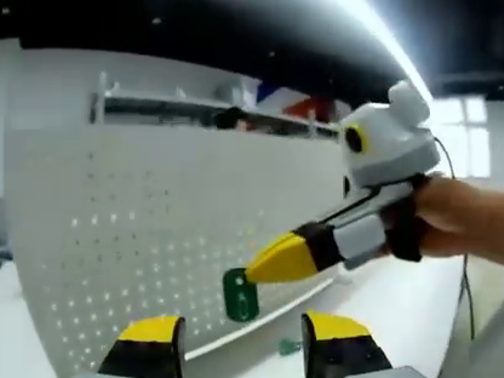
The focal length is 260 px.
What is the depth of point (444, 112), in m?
3.74
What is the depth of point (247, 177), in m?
0.44
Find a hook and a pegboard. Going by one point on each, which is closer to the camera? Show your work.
Hook: pixel (240, 295), depth ≈ 16.5 cm
Pegboard: pixel (152, 239), depth ≈ 33.3 cm
Compare the depths: 16.5 < 33.3
Closer: hook
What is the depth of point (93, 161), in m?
0.28
